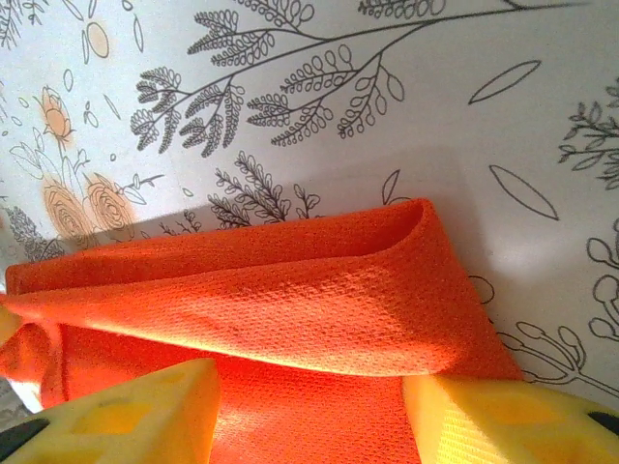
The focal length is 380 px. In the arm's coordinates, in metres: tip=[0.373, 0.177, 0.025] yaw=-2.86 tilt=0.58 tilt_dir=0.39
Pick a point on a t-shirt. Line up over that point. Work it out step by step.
T-shirt: pixel (319, 290)
Going straight down, the gripper lands at: (317, 375)
Offset right in the picture ≈ 0.000 m
Offset up in the picture ≈ 0.024 m
Picture right, in the arm's axes = (cos(yaw), sin(yaw)) = (cos(-2.86), sin(-2.86)) = (-0.961, -0.278)
Picture up, in the arm's axes = (-sin(yaw), cos(yaw)) = (0.278, -0.961)
Move = offset right × picture right + offset up × picture up = 0.000 × (-0.961, -0.278) + 0.024 × (0.278, -0.961) = (0.007, -0.023) m
Goal = tip + move = (0.373, 0.177) + (0.007, -0.023) = (0.380, 0.154) m
Length of the move = √(0.007² + (-0.023)²) = 0.024 m
Already lined up (within 0.02 m)? 0.024 ≥ 0.02, so no
